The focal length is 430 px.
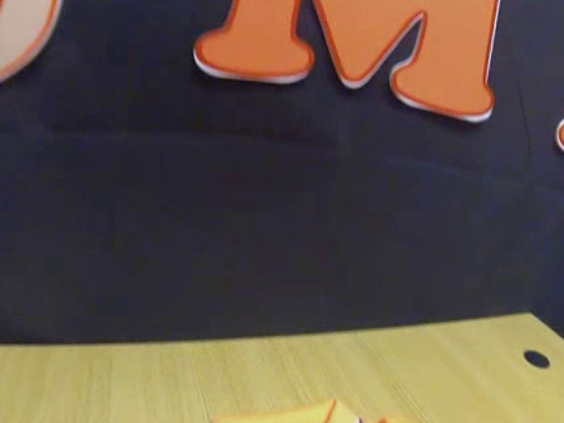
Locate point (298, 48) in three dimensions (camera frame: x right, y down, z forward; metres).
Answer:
(0.023, -0.202, 0.422)

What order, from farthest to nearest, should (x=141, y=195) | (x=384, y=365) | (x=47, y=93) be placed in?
(x=384, y=365)
(x=141, y=195)
(x=47, y=93)

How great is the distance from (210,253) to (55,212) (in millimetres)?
191

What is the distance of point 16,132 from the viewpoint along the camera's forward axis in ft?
1.210

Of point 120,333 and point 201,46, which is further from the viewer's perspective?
point 120,333

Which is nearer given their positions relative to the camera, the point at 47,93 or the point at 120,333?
the point at 47,93

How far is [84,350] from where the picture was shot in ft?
1.648

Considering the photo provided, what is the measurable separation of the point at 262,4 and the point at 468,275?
53.7cm

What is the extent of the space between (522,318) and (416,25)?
66.3 centimetres

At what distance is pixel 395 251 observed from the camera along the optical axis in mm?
568

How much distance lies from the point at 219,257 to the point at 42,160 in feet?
0.801

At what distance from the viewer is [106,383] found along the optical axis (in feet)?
1.477

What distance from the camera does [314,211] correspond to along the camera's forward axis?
507 mm

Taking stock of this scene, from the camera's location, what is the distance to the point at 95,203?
0.427 metres

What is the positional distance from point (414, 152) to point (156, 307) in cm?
40.1

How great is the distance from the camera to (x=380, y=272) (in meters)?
0.579

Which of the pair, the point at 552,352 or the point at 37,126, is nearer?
the point at 37,126

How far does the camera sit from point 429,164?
0.527 meters

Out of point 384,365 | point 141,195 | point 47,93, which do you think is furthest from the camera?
point 384,365

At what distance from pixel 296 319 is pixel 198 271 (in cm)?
17.2

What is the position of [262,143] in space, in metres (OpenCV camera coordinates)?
(-0.020, -0.086, 0.456)

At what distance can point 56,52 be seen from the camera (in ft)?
1.157

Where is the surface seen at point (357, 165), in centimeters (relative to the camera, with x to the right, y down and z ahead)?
(9.1, -6.4, 49.7)
